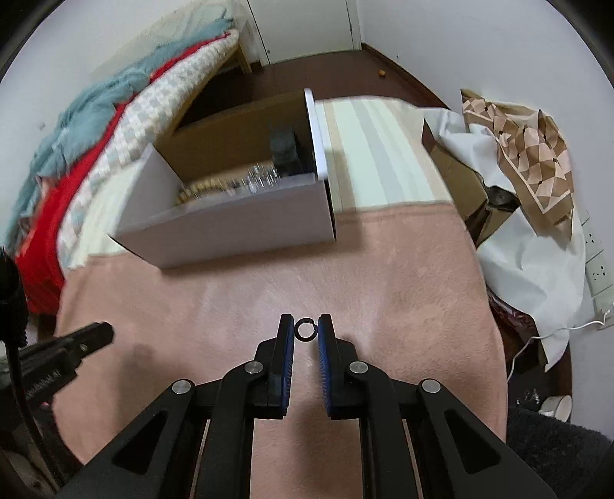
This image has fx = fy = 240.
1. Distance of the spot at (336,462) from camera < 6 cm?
no
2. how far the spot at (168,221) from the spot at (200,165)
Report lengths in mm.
Estimated: 128 mm.
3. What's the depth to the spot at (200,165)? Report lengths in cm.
The spot at (200,165) sits about 23.6 cm away.
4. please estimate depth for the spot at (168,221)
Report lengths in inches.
Depth: 5.5 in.
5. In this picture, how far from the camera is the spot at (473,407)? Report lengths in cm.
Looks like 10.9 cm.
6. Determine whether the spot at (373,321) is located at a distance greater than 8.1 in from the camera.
no
